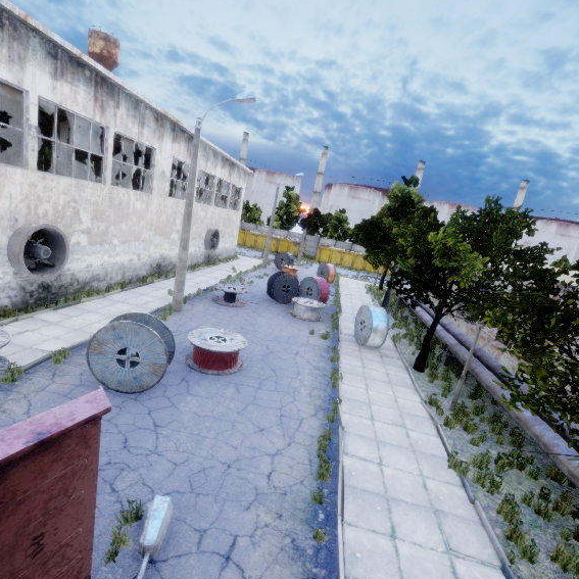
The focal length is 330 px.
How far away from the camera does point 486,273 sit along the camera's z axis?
12799 millimetres

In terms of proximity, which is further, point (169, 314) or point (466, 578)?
point (169, 314)

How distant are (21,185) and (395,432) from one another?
15233 mm

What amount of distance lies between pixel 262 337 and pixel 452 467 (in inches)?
352

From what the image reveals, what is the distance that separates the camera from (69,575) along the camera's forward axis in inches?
151

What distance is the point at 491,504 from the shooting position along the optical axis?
7.45 m

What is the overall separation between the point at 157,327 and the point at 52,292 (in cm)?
799

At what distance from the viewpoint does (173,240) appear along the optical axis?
23.6 metres

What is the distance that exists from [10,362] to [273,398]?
769cm

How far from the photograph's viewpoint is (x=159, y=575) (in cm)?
468

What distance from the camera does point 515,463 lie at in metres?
9.25

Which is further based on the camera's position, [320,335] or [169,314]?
[320,335]

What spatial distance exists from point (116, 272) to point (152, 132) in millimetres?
8195

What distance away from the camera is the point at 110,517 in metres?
5.39

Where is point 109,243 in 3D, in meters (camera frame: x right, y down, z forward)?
(-9.39, -2.38, 16.97)

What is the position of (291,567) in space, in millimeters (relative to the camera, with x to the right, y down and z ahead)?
(32, 4514, 5182)

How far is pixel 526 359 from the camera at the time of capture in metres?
4.34

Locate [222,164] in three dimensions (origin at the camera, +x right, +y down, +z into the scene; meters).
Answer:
(-6.08, -11.17, 29.64)

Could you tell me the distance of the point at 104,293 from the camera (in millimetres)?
16849

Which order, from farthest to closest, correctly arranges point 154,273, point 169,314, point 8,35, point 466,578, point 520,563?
point 154,273
point 169,314
point 8,35
point 520,563
point 466,578

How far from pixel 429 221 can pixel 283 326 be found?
338 inches

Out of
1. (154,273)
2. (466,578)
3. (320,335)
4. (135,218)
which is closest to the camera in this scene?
(466,578)

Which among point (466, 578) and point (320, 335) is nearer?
point (466, 578)
